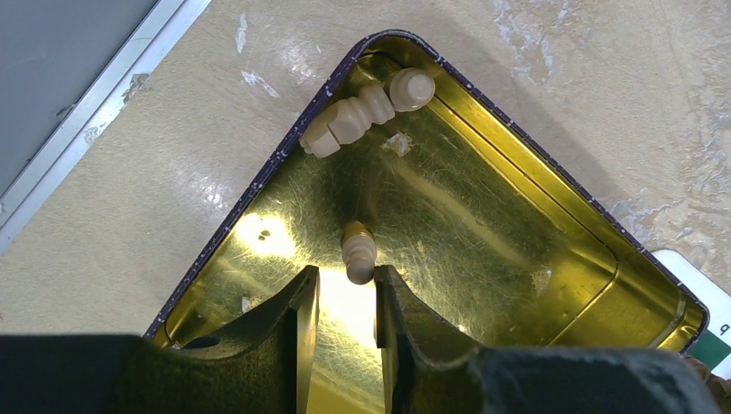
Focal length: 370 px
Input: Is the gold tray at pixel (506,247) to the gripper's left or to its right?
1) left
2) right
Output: 2
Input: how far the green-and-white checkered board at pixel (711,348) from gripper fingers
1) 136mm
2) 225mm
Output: 2
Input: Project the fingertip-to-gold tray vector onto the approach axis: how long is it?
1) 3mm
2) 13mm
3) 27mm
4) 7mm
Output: 3
